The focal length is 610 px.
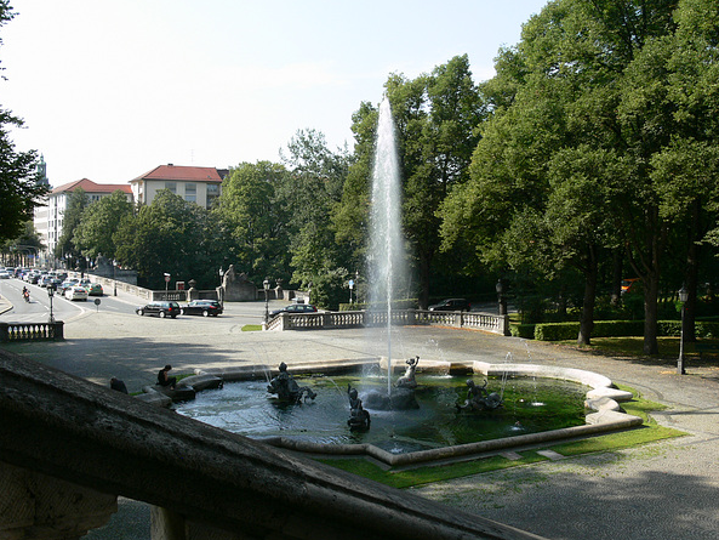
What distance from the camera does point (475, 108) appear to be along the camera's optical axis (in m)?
44.3

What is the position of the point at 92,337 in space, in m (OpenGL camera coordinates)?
(-14.62, -3.72, -33.48)

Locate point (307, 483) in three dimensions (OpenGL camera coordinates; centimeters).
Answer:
(-16, -66, -190)

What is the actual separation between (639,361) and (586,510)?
60.2 ft

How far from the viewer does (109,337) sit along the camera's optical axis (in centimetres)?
3358

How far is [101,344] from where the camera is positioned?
99.4 ft

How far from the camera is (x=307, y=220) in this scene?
64381 millimetres

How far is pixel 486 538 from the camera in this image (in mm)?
2272

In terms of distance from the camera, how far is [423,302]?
45913mm

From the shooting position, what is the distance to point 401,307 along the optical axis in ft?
172

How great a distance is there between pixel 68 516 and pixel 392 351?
2711cm

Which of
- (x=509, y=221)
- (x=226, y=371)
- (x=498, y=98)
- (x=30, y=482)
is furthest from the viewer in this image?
(x=498, y=98)

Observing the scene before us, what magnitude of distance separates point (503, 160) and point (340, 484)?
1253 inches

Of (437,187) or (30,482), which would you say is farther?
(437,187)

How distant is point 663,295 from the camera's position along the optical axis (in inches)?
1708

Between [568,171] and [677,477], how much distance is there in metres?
15.7

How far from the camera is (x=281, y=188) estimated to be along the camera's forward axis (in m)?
69.3

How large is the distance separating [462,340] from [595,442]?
1861cm

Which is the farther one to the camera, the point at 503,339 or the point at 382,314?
the point at 382,314

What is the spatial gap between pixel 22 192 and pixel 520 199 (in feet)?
78.9

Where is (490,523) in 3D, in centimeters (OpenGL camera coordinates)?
(54, -105, -257)

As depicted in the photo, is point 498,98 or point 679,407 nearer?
point 679,407

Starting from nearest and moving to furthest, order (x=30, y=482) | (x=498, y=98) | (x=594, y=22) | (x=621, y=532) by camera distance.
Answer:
1. (x=30, y=482)
2. (x=621, y=532)
3. (x=594, y=22)
4. (x=498, y=98)
